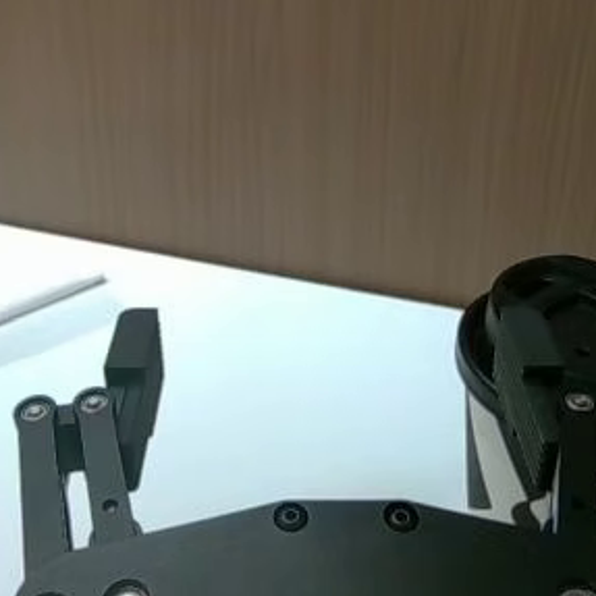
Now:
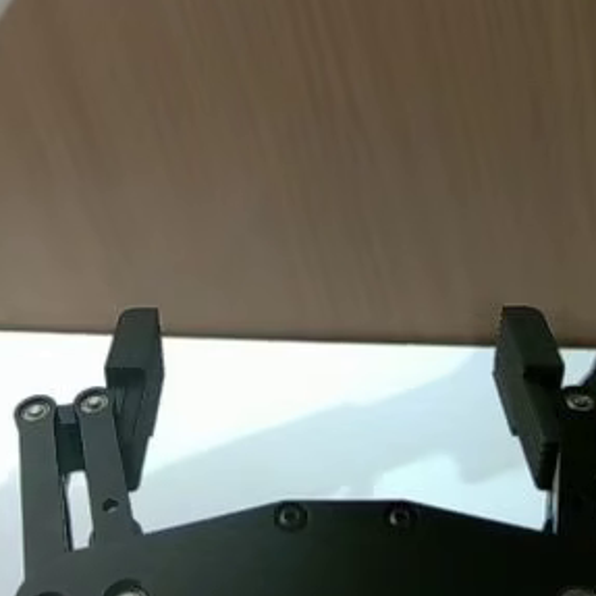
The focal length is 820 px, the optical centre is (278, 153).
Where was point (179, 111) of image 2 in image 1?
out of view
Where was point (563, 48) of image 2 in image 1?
out of view
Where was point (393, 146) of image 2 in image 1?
[310, 65]
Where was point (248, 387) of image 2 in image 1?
[102, 287]
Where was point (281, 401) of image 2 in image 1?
[137, 305]
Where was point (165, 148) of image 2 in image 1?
[67, 21]
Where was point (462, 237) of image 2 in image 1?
[355, 172]
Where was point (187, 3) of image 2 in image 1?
out of view
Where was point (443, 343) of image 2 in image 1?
[309, 278]
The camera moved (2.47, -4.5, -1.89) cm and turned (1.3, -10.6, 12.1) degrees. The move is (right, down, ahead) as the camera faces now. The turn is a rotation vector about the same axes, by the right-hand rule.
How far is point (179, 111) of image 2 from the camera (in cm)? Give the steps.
In image 1: out of view, so can't triangulate
Depth by eye ~ 50.4 cm
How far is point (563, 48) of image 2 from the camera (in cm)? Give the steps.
In image 1: out of view, so can't triangulate
Depth by eye ~ 39.8 cm
